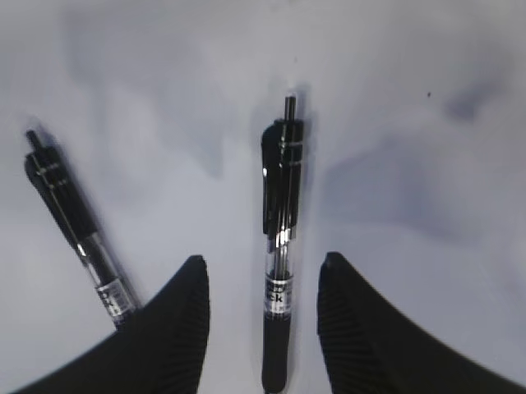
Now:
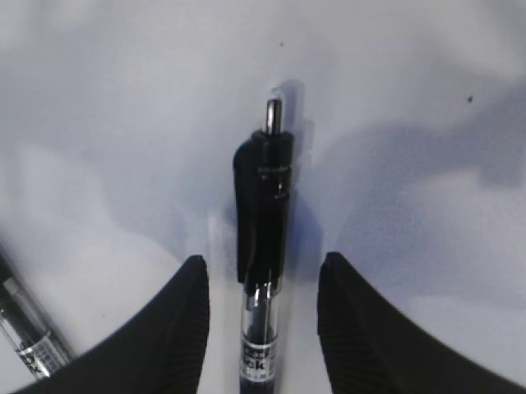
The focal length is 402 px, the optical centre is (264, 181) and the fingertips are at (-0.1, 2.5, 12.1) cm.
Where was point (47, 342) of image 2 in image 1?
[118, 283]
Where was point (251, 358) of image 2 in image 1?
[273, 292]
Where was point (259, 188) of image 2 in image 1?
[279, 158]
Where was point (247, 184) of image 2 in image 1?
[270, 157]
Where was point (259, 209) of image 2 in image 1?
[279, 173]
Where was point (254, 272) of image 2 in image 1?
[275, 222]
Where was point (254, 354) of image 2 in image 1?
[274, 288]
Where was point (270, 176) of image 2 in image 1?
[287, 148]
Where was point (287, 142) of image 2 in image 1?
[299, 125]
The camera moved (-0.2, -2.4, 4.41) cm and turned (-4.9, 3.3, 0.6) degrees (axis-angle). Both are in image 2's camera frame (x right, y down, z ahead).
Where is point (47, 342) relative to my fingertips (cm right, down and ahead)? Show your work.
Match in image 1: (118, 283)
Lens distortion: small
Without the rotation = (118, 283) rotated by (4.9, -3.3, -0.6) degrees = (95, 251)
Shift in y = 251 - 342 = -91 px
Pixels from centre = 251 - 181 = 70 px
Depth = (focal length · move down - pixels from centre · move ahead) / shift = (402 · (-2.4) - 70 · 4.41) / (-91) = (-964.8 - 308.7) / (-91) = -1273.5 / (-91) = 14.0 cm
Right of the camera = (x - centre x) · depth / focal length = (47 - 264) · 14.0 / 402 = -7.6 cm
Down from the camera = (y - centre y) · depth / focal length = (342 - 181) · 14.0 / 402 = 5.6 cm
Offset = (right, down, depth) - fingertips = (-7.6, 5.6, 14.0) - (-0.1, 2.5, 12.1) = (-7.5, 3.1, 1.9) cm
Would closing now pinch that exact spot? no
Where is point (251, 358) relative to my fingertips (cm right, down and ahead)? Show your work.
Match in image 1: (273, 292)
Lens distortion: small
Without the rotation = (273, 292) rotated by (4.9, -3.3, -0.6) degrees = (251, 256)
Shift in y = 256 - 358 = -102 px
Pixels from centre = 256 - 181 = 75 px
Depth = (focal length · move down - pixels from centre · move ahead) / shift = (402 · (-2.4) - 75 · 4.41) / (-102) = (-964.8 - 330.75) / (-102) = -1295.55 / (-102) = 12.7 cm
Right of the camera = (x - centre x) · depth / focal length = (251 - 264) · 12.7 / 402 = -0.4 cm
Down from the camera = (y - centre y) · depth / focal length = (358 - 181) · 12.7 / 402 = 5.6 cm
Offset = (right, down, depth) - fingertips = (-0.4, 5.6, 12.7) - (-0.1, 2.5, 12.1) = (-0.3, 3.1, 0.6) cm
Would closing now pinch that exact spot? no
